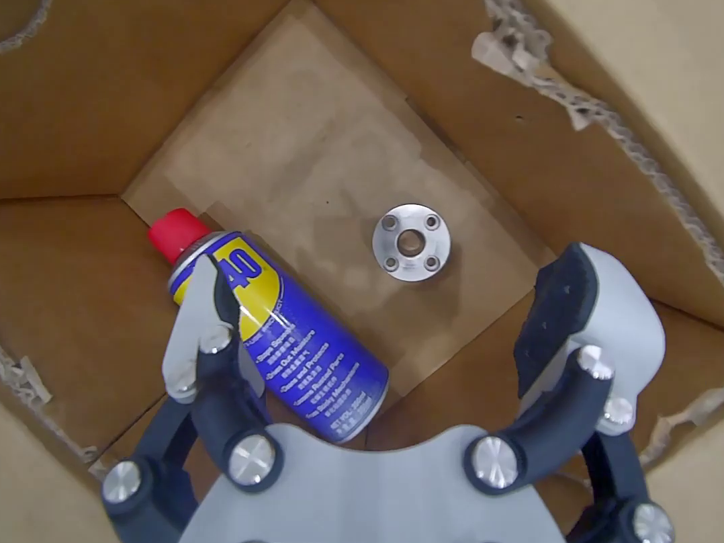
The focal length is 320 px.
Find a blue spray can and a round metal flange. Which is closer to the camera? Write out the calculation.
Blue spray can: at (285, 335), depth ≈ 20.5 cm
Round metal flange: at (408, 242), depth ≈ 23.6 cm
Compare the depths: 20.5 < 23.6
Answer: blue spray can
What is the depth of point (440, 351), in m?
0.266
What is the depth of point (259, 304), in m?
0.205
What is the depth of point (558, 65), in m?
0.095
